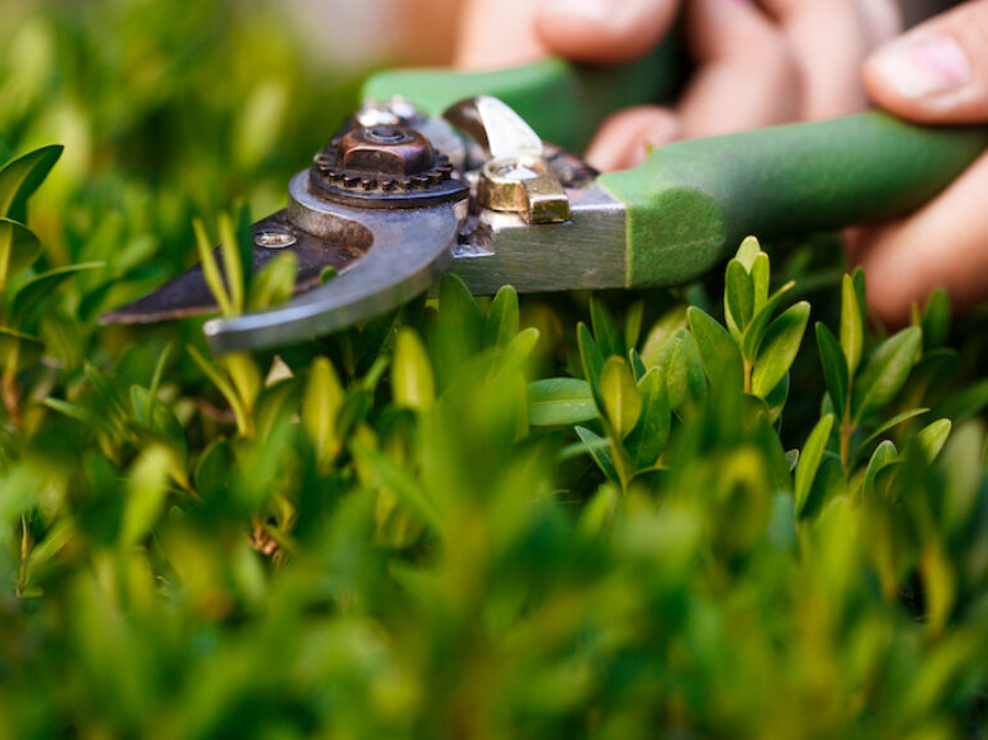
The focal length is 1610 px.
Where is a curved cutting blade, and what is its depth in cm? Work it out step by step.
Pixel: (363, 281)
Edges: (213, 346), (454, 210)
Apparent size = √((454 - 213)² + (346 - 210)²) = 277 px
Actual size ≈ 4.6 cm
Distance = focal length × actual size / apparent size = 1610 × 4.6 / 277 = 26.7 cm
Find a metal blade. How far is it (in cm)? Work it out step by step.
Pixel: (263, 252)
Edges: (102, 322), (358, 246)
Apparent size = √((358 - 102)² + (322 - 246)²) = 267 px
Actual size ≈ 4.6 cm
Distance = focal length × actual size / apparent size = 1610 × 4.6 / 267 = 27.7 cm
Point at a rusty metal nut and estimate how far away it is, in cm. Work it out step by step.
Pixel: (386, 151)
Edges: (338, 147), (434, 153)
Apparent size = √((434 - 338)² + (153 - 147)²) = 96 px
Actual size ≈ 1.8 cm
Distance = focal length × actual size / apparent size = 1610 × 1.8 / 96 = 30.2 cm
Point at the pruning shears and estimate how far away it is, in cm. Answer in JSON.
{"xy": [543, 199], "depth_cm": 30.2}
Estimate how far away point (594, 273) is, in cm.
30.7
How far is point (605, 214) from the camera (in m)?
0.306
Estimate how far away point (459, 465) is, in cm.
21.5
